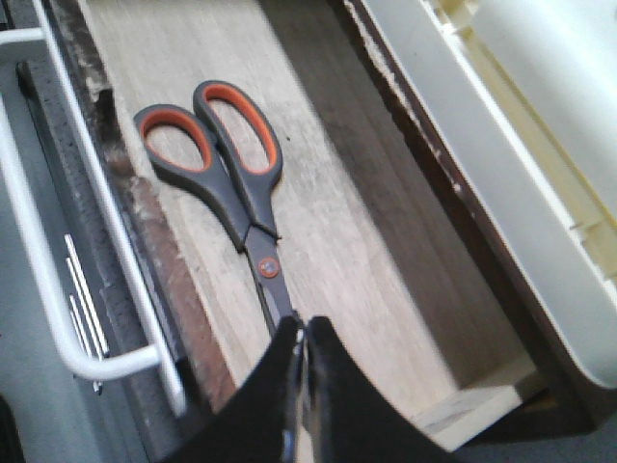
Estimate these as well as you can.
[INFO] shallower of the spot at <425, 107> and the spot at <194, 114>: the spot at <425, 107>
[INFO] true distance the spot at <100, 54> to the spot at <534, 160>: 178 mm
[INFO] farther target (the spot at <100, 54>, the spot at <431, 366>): the spot at <431, 366>
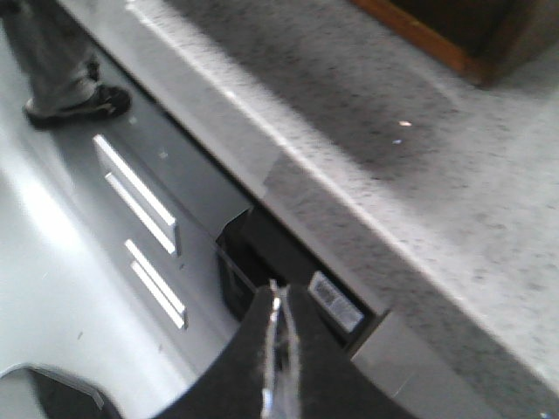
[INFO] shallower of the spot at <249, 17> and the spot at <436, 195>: the spot at <436, 195>
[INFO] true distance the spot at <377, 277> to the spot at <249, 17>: 175 mm
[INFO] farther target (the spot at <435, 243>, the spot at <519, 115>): the spot at <519, 115>
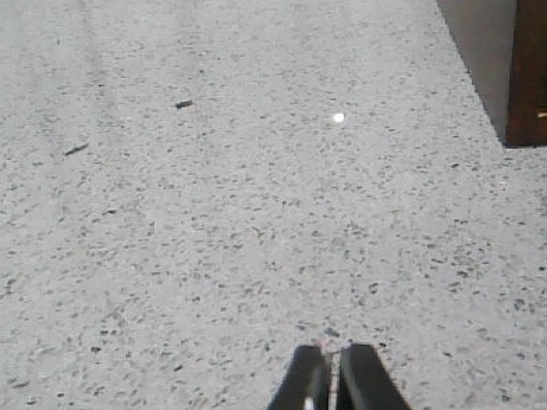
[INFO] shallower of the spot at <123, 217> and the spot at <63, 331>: the spot at <63, 331>
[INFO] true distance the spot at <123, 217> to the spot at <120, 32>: 197 mm
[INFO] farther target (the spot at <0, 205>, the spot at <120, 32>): the spot at <120, 32>
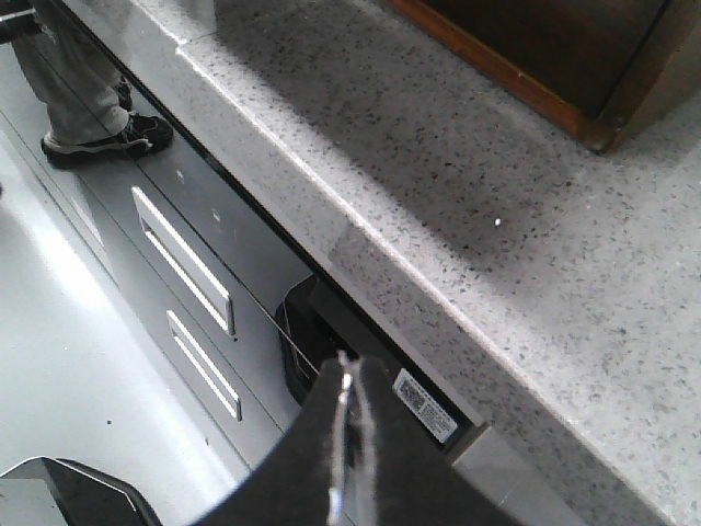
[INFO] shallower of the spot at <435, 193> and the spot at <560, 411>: the spot at <560, 411>
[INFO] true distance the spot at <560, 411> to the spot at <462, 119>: 146 mm
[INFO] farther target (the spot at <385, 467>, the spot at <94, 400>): the spot at <94, 400>
